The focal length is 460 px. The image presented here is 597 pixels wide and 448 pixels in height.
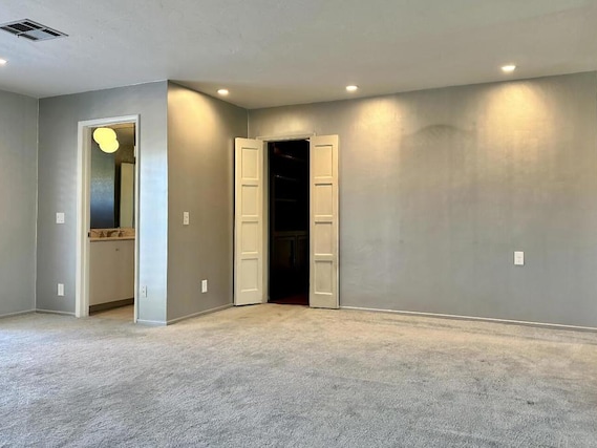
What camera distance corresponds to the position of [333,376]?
2.93m

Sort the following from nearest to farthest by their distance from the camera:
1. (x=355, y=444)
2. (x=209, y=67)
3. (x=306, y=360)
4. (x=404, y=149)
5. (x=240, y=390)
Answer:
(x=355, y=444) < (x=240, y=390) < (x=306, y=360) < (x=209, y=67) < (x=404, y=149)

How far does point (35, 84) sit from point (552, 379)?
17.2 ft

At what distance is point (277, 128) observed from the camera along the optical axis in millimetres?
5608

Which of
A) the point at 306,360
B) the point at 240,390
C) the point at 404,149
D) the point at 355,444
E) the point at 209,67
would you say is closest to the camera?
the point at 355,444

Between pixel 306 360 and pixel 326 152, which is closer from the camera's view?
pixel 306 360

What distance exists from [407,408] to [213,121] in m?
3.80

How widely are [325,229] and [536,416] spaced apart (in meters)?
3.25

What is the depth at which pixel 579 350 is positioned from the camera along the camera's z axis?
348cm

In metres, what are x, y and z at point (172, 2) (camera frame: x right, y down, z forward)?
(-0.79, -1.39, 2.92)

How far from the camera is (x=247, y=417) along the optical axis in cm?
233

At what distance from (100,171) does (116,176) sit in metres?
0.33

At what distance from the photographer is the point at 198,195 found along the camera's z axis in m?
4.94

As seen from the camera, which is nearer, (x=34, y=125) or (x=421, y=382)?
(x=421, y=382)

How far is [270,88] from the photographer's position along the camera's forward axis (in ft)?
15.8

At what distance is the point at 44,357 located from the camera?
343 cm

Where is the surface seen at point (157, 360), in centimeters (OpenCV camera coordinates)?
(-100, 97, 331)

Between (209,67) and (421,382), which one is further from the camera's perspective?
(209,67)

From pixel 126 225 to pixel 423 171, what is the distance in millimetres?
4165

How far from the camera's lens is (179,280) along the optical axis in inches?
183

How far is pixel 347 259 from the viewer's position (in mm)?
5215

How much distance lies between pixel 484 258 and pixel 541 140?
126 centimetres

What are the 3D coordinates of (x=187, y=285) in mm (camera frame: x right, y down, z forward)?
(-1141, 637, 4768)
